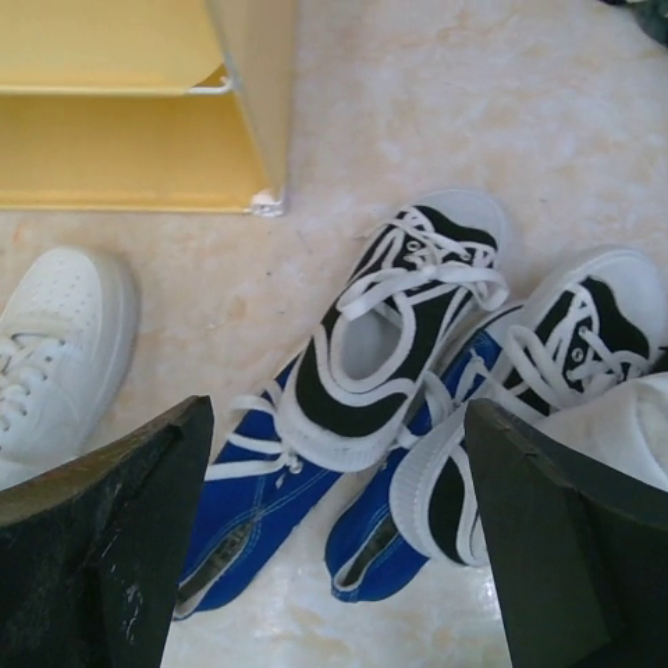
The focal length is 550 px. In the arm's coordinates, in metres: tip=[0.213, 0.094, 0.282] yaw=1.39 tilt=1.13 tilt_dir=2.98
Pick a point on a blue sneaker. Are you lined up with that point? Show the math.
Blue sneaker: pixel (370, 560)
Where the gripper would land if lowered straight down: (350, 448)
Gap right in the picture ≈ 0.012 m
Gap up in the picture ≈ -0.065 m
Picture right, in the arm's axes = (cos(yaw), sin(yaw)) = (cos(1.39), sin(1.39)) = (0.180, 0.984)
Picture up, in the arm's axes = (-sin(yaw), cos(yaw)) = (-0.984, 0.180)
Move = gap right × picture right + gap up × picture up = 0.012 × (0.180, 0.984) + (-0.065) × (-0.984, 0.180) = (0.066, 0.000) m
Goal = tip + move = (0.213, 0.094) + (0.066, 0.000) = (0.279, 0.094) m
Length of the move = √(0.066² + 0.000²) = 0.066 m
Lined up (within 0.02 m)? 0.066 ≥ 0.02, so no
